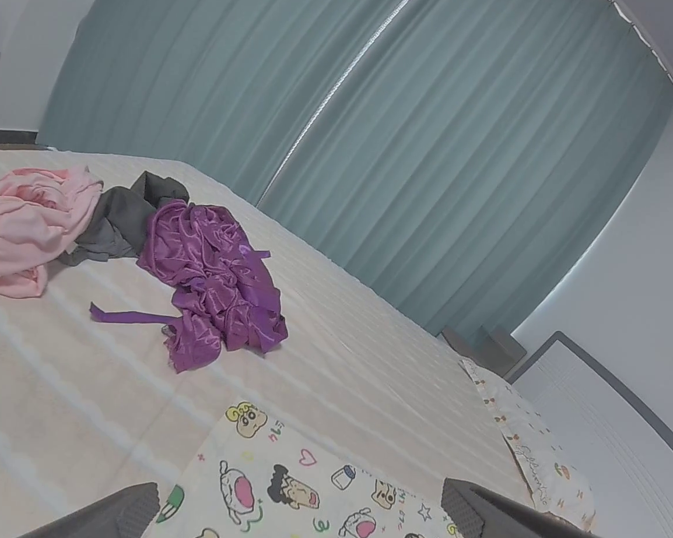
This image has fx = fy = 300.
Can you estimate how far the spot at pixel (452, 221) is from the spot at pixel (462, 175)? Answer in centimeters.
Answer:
24.5
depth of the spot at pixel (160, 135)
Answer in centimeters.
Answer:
146.5
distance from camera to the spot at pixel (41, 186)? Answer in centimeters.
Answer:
26.8
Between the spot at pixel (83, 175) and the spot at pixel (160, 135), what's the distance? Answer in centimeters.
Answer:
138.7
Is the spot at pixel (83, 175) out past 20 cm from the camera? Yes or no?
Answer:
Yes
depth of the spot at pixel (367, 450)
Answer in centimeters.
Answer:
37.1
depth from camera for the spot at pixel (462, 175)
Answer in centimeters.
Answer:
153.5
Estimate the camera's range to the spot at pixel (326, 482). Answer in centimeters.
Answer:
27.7
